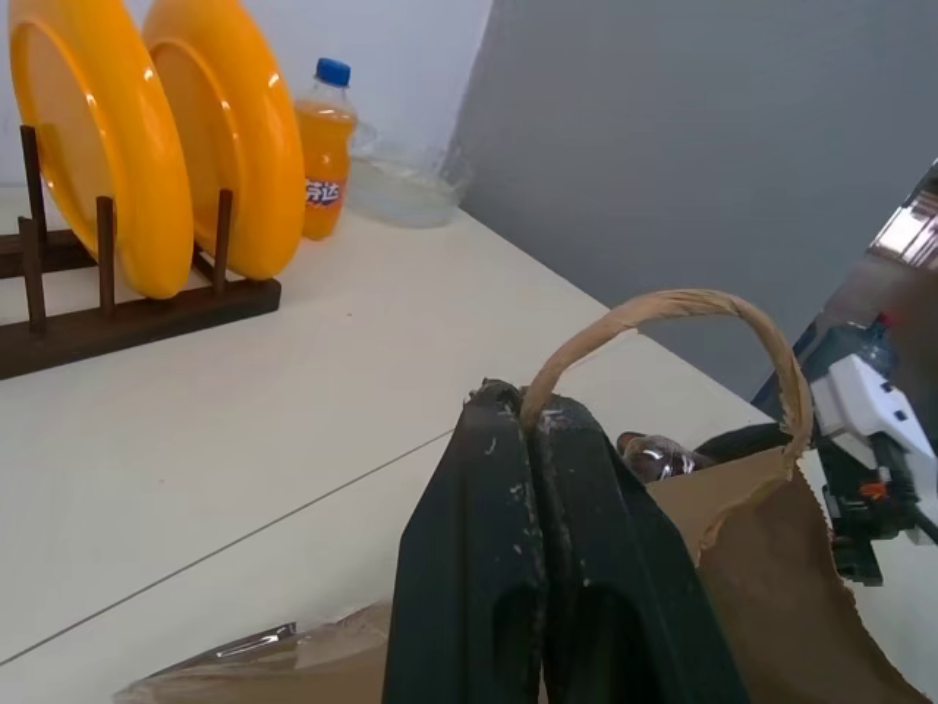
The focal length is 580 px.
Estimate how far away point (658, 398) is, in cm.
50.6
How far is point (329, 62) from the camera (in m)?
0.452
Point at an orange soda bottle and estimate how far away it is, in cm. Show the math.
Location: (326, 147)
Edges: (322, 57), (334, 229)
Apparent size = sqrt((334 - 322)^2 + (229 - 57)^2) = 172 px
True size: about 14.7 cm
Depth = focal length * true size / apparent size = 580 * 14.7 / 172 = 49.6 cm
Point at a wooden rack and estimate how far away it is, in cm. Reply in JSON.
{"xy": [119, 314], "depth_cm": 34.8}
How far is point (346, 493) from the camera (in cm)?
31.9
